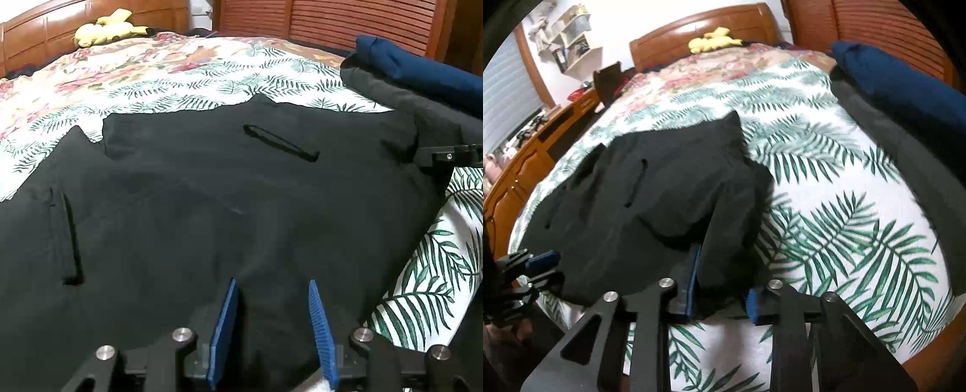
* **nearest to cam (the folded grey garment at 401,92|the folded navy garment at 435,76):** The folded navy garment.
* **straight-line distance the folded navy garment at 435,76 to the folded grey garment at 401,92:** 7.8 centimetres.
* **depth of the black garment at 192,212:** 15.9 centimetres.
